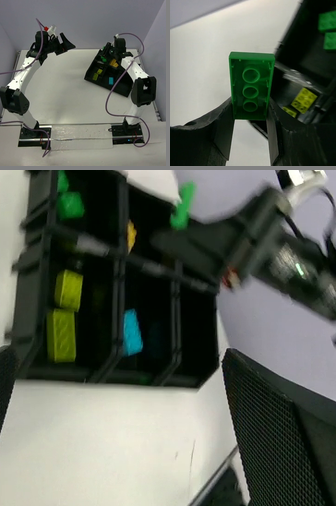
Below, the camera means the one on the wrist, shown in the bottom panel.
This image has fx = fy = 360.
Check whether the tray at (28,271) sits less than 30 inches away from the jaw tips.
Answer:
Yes
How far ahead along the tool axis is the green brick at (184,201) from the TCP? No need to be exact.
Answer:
9 inches or so.
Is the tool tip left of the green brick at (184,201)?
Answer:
Yes
